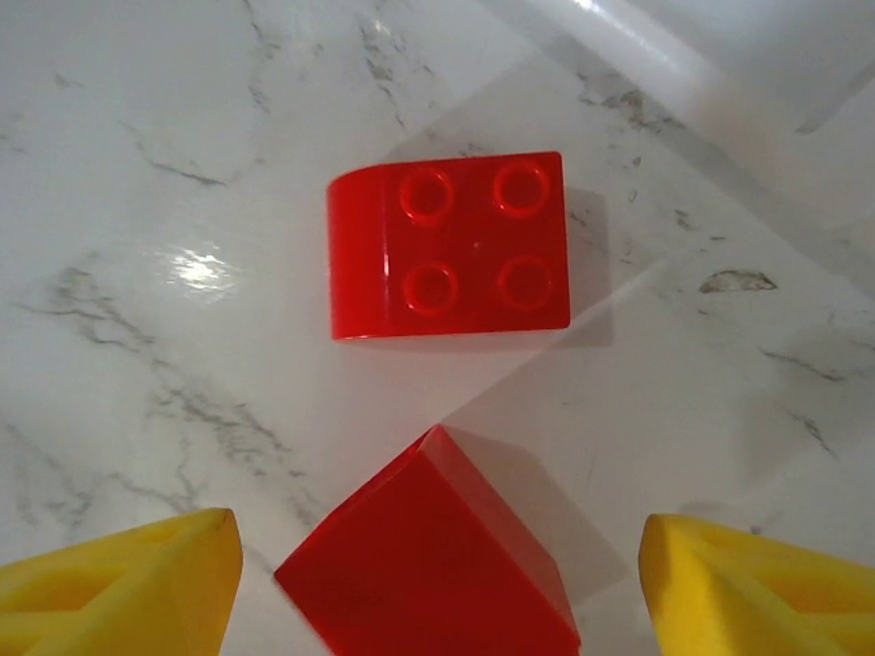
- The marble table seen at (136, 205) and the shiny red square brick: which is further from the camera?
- The marble table.
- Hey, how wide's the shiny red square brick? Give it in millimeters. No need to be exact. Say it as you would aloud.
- Thirty millimetres.
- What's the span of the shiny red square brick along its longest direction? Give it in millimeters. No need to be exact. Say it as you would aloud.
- Forty-six millimetres.
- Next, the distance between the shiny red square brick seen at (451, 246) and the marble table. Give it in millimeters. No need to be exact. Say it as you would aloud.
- Seventy-nine millimetres.
